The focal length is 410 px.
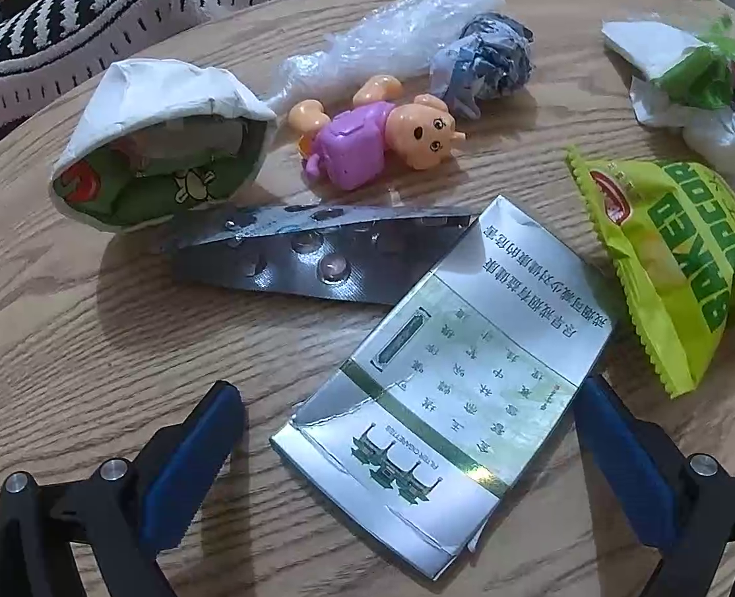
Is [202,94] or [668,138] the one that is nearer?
[202,94]

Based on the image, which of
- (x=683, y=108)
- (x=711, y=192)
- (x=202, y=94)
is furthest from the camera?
(x=683, y=108)

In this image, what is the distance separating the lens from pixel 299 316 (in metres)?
0.133

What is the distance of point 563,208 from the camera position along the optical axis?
14.2 cm

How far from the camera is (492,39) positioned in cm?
14.2

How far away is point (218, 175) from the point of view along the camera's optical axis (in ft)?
0.489

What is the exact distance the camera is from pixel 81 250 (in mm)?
158

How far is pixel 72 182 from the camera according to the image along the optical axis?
11.8 centimetres

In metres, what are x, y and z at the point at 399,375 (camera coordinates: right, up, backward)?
(0.008, -0.020, -0.104)

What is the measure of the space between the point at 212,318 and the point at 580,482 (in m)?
0.130

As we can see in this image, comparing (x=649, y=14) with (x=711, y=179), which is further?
(x=649, y=14)

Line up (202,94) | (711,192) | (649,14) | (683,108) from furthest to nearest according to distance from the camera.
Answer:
(649,14) > (683,108) > (202,94) > (711,192)

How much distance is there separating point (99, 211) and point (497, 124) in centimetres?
17.9

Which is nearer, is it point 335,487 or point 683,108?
point 335,487

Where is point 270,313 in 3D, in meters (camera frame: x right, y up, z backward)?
(-0.032, -0.005, -0.134)

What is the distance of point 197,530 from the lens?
104 millimetres

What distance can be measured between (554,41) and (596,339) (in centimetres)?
20.7

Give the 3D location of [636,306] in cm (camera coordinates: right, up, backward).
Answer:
(7.0, -0.3, -9.0)

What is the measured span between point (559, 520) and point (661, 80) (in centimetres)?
18.6

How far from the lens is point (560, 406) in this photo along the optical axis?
0.099 m

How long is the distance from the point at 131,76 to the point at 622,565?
0.705ft

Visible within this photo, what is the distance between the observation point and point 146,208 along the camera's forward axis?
0.150 metres

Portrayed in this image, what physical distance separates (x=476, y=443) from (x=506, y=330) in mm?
32
